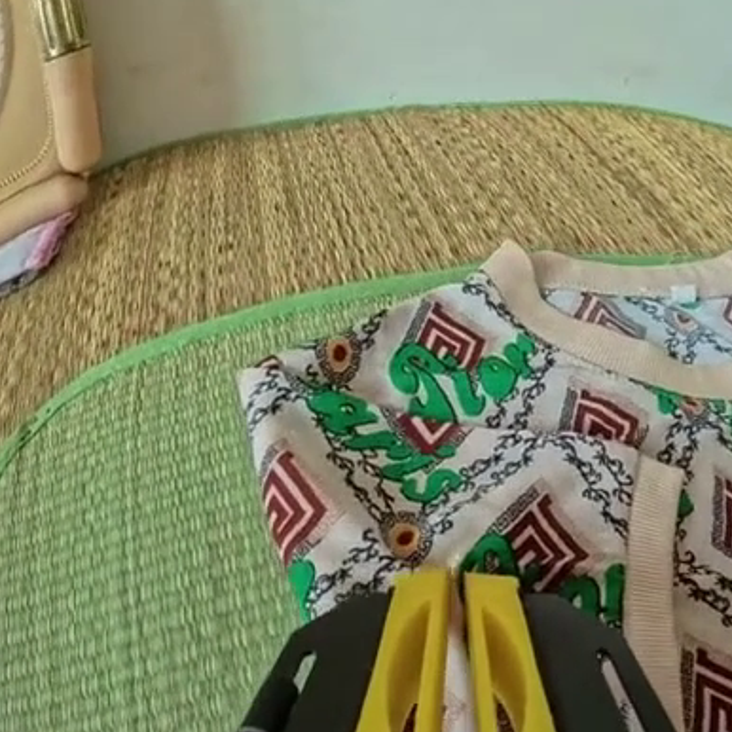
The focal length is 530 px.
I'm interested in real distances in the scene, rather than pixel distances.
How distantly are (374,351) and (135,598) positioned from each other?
0.15 m

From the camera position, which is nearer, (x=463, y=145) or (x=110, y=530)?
(x=110, y=530)

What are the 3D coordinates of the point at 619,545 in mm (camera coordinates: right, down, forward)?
(93, 61, 173)

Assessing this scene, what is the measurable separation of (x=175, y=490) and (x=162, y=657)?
73mm

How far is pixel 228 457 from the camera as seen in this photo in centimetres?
23.3

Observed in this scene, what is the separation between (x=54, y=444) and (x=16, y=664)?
110mm

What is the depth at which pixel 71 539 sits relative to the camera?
212 mm

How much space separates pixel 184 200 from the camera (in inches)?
15.81

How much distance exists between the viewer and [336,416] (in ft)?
0.76

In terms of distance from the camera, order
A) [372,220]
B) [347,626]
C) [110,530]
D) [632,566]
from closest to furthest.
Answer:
[347,626], [632,566], [110,530], [372,220]

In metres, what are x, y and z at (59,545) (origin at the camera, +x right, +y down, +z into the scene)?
(-0.138, 0.065, 0.210)

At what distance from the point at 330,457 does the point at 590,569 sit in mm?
109

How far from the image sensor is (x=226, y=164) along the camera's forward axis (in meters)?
0.44

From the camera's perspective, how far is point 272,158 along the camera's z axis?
434 mm

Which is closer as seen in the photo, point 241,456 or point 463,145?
point 241,456

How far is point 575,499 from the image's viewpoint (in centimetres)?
18.9

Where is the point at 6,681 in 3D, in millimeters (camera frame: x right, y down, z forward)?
(-156, 108, 168)

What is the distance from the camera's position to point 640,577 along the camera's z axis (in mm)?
164

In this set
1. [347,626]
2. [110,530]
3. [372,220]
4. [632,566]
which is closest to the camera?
[347,626]

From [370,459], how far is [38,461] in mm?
169

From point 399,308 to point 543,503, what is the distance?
0.13m

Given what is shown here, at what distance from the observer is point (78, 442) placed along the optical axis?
0.25 meters
